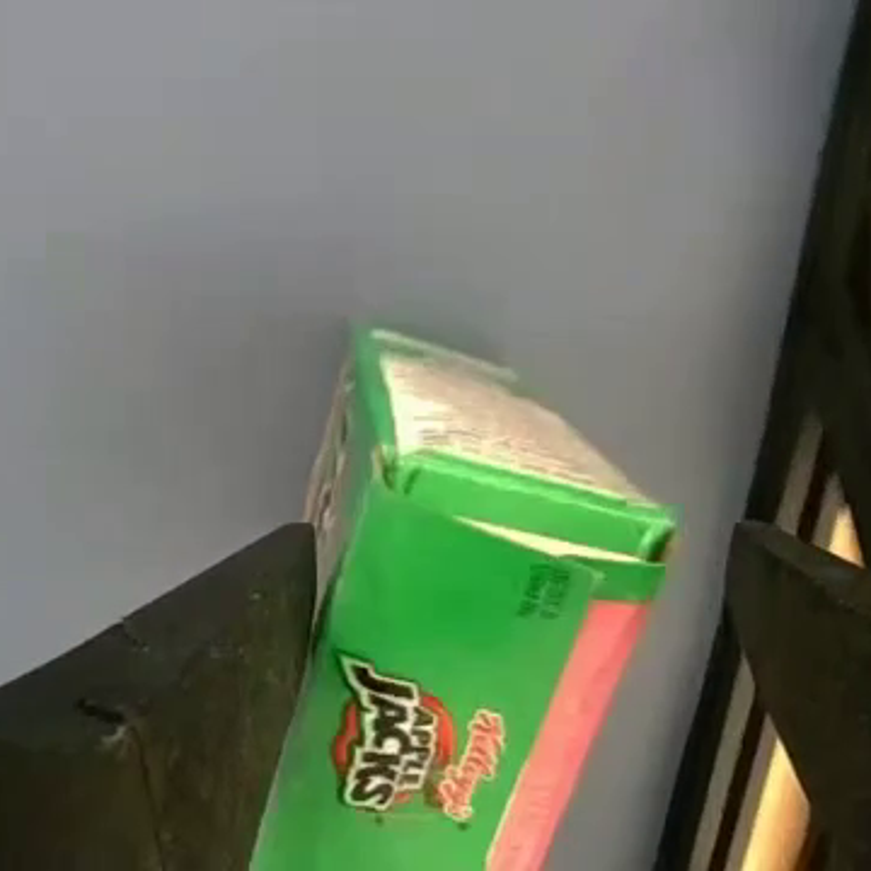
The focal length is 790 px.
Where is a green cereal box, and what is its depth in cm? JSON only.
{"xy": [489, 540], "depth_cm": 9.4}
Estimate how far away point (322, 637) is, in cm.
9.8
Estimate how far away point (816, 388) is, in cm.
19.9
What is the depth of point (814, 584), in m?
0.086
